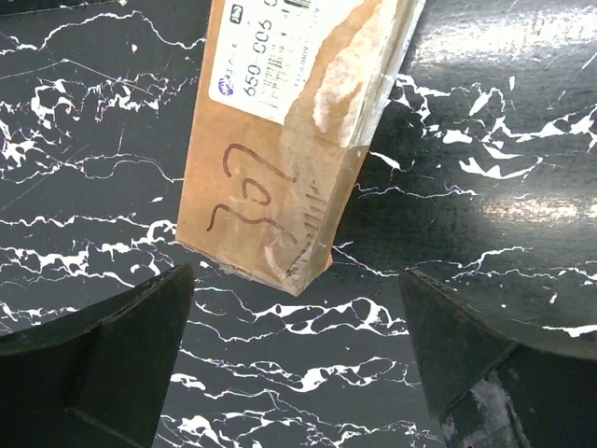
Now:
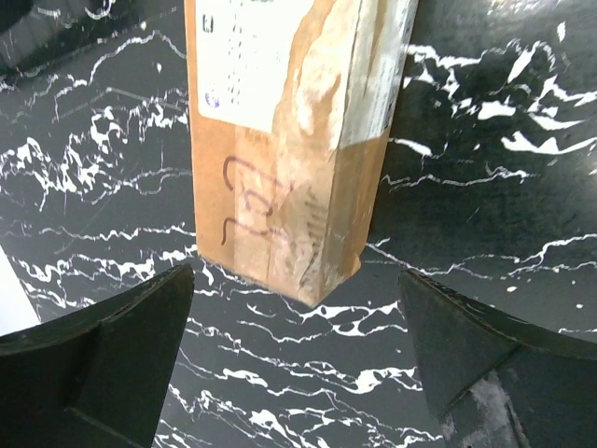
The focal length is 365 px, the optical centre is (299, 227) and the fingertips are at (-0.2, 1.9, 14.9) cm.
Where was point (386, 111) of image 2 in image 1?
[377, 123]
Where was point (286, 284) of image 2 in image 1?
[272, 273]
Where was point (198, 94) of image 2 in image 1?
[211, 79]
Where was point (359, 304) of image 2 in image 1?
[315, 303]
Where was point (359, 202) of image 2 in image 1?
[344, 201]
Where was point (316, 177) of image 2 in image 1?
[322, 172]
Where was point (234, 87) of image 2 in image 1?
[253, 78]
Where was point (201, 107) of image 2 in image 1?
[211, 92]
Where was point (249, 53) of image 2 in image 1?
[274, 49]
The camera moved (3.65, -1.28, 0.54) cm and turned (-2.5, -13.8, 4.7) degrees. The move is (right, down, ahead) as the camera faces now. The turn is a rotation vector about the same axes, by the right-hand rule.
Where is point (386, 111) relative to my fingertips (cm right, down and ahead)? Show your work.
Match in image 1: (377, 123)
Lens distortion: small
Without the rotation = (377, 123) rotated by (2.5, 13.8, -4.7) degrees = (467, 85)
Shift in x = 467 - 386 = 81 px
Pixels from centre = 467 - 299 = 168 px
Depth = (focal length * move right - pixels from centre * move ahead) / shift = (365 * 3.65 - 168 * 0.54) / 81 = (1332.25 - 90.72) / 81 = 1241.53 / 81 = 15.3 cm
Right of the camera = (x - centre x) * depth / focal length = (386 - 299) * 15.3 / 365 = 3.6 cm
Down from the camera = (y - centre y) * depth / focal length = (111 - 227) * 15.3 / 365 = -4.9 cm
From the fingertips = (right, down, depth) - fingertips = (3.6, -4.9, 15.3) - (-0.2, 1.9, 14.9) = (3.8, -6.8, 0.4) cm
Between the fingers? no
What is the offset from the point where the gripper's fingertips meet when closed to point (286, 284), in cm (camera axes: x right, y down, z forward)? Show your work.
Match in image 1: (272, 273)
Lens distortion: small
Without the rotation = (272, 273) rotated by (2.5, 13.8, -4.7) degrees = (364, 256)
Shift in x = 364 - 286 = 78 px
Pixels from centre = 364 - 299 = 65 px
Depth = (focal length * move right - pixels from centre * move ahead) / shift = (365 * 3.65 - 65 * 0.54) / 78 = (1332.25 - 35.1) / 78 = 1297.15 / 78 = 16.6 cm
Right of the camera = (x - centre x) * depth / focal length = (286 - 299) * 16.6 / 365 = -0.6 cm
Down from the camera = (y - centre y) * depth / focal length = (284 - 227) * 16.6 / 365 = 2.6 cm
From the fingertips = (right, down, depth) - fingertips = (-0.6, 2.6, 16.6) - (-0.2, 1.9, 14.9) = (-0.4, 0.7, 1.7) cm
Between the fingers? maybe
